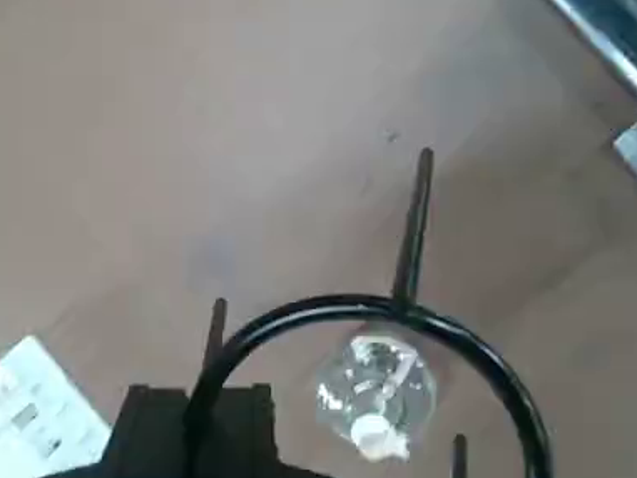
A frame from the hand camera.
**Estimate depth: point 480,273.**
Around 44.5 centimetres

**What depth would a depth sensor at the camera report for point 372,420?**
Around 37.7 centimetres

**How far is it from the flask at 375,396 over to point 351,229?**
Around 11.3 centimetres

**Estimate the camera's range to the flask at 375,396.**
Around 40.0 centimetres

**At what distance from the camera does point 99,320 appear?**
Around 48.5 centimetres

